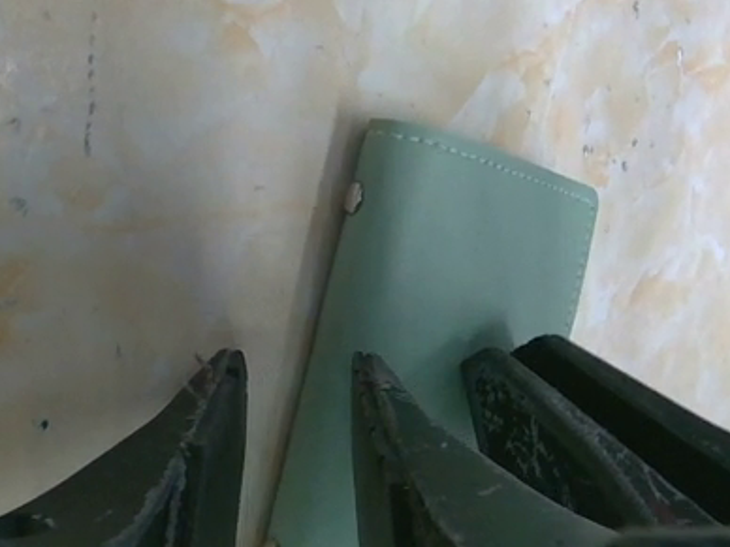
estimated depth of the spot at column 196, row 98 - 0.14 m
the spot at column 333, row 369 to the spot at column 655, row 324 straight line - 0.15 m
nearest to cam (the spot at column 702, row 397|the spot at column 407, row 258) - The spot at column 407, row 258
farther object (the spot at column 333, row 369 | the spot at column 655, row 324) - The spot at column 655, row 324
the spot at column 288, row 453 distance from the spot at column 719, row 153 - 0.19 m
the spot at column 288, row 453 or the spot at column 719, row 153 in front - The spot at column 288, row 453
distance from the spot at column 196, row 98 to the spot at column 702, row 397 - 0.24 m
